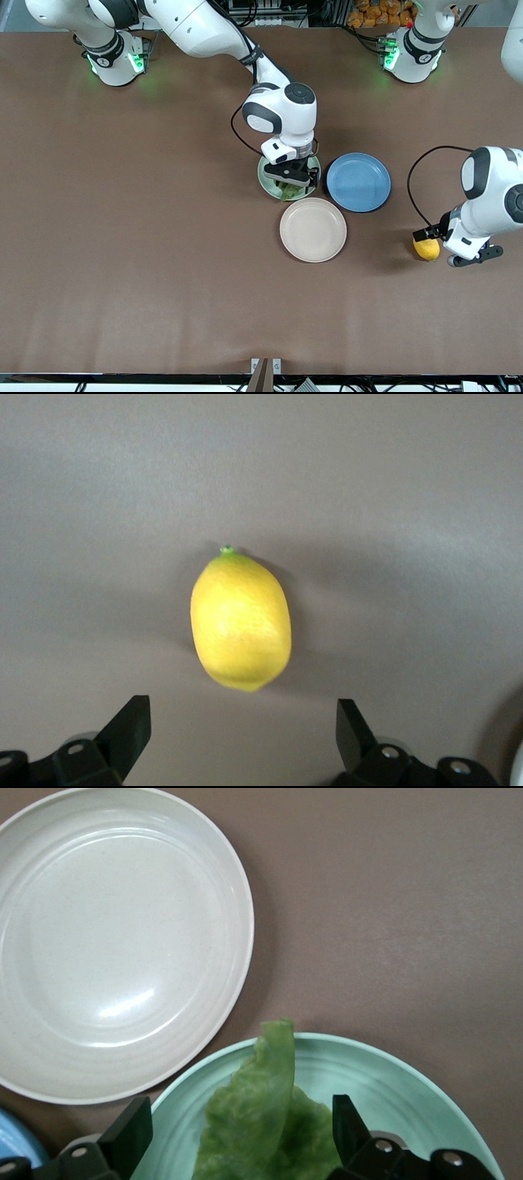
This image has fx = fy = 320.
Which one is farther, camera-wise: the lettuce near (262, 1123) or the beige plate near (114, 943)?
Answer: the beige plate
If you measured straight from the beige plate near (114, 943) to the lettuce near (262, 1123) with a ruler, what would you get (centimeters)?
Answer: 14.7 cm
I need to know which is nearer the camera, point (180, 1037) or point (73, 835).
Answer: point (180, 1037)
Which sits in front relative to the camera, point (275, 822) or point (181, 1145)?
Answer: point (181, 1145)
